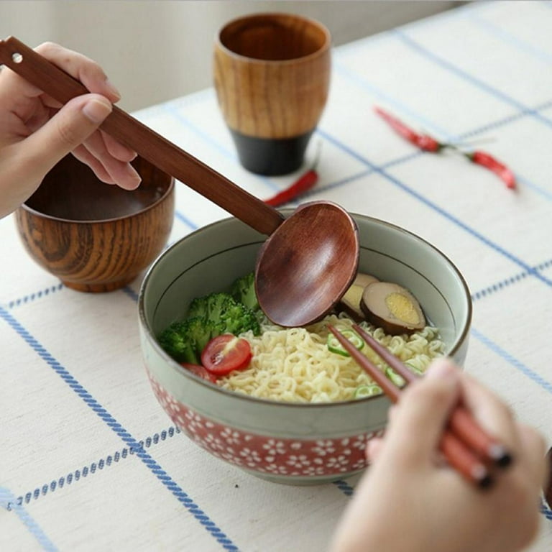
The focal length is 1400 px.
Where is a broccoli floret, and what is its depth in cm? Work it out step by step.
Pixel: (207, 326)
Edges: (162, 347), (247, 307)
Size in the image = √((247 − 162)² + (347 − 307)²) = 94 px
True size ≈ 5.2 cm
Depth = focal length × true size / size in the image = 1400 × 5.2 / 94 = 77.4 cm
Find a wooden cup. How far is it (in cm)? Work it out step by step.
Pixel: (272, 86)
Edges: (269, 174), (274, 13)
Size in the image = √((274 − 269)² + (174 − 13)²) = 161 px
True size ≈ 11.3 cm
Depth = focal length × true size / size in the image = 1400 × 11.3 / 161 = 98.3 cm
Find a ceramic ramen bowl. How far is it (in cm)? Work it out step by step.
Pixel: (274, 421)
Edges: (153, 389), (469, 303)
Size in the image = √((469 − 153)² + (389 − 303)²) = 327 px
True size ≈ 16.3 cm
Depth = focal length × true size / size in the image = 1400 × 16.3 / 327 = 69.8 cm
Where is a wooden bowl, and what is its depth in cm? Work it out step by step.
Pixel: (96, 226)
Edges: (20, 234), (172, 215)
Size in the image = √((172 − 20)² + (234 − 215)²) = 153 px
True size ≈ 9.3 cm
Depth = focal length × true size / size in the image = 1400 × 9.3 / 153 = 85.1 cm
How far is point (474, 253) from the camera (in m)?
0.902
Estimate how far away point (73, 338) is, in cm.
83.3
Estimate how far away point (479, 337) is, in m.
0.831
